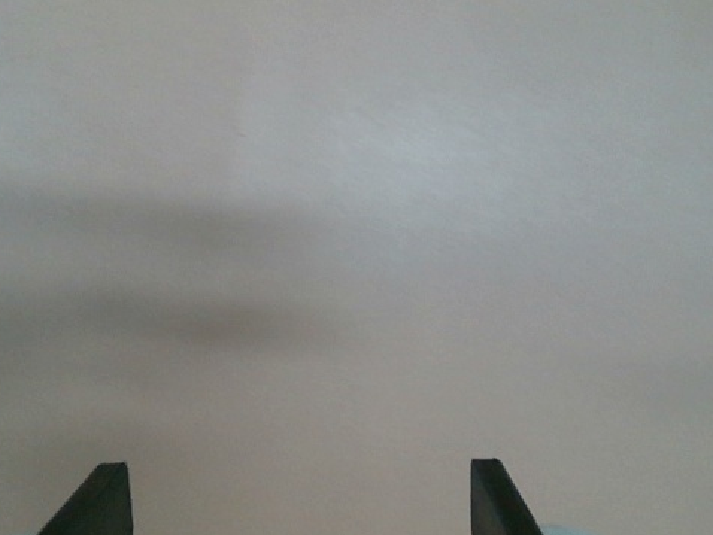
depth reading for the point at (607, 438) ... 527 mm
the point at (61, 49) depth ... 447 mm
camera range to the point at (129, 443) ... 501 mm
depth to the point at (61, 20) ... 443 mm
the point at (228, 344) z distance from camera ... 495 mm
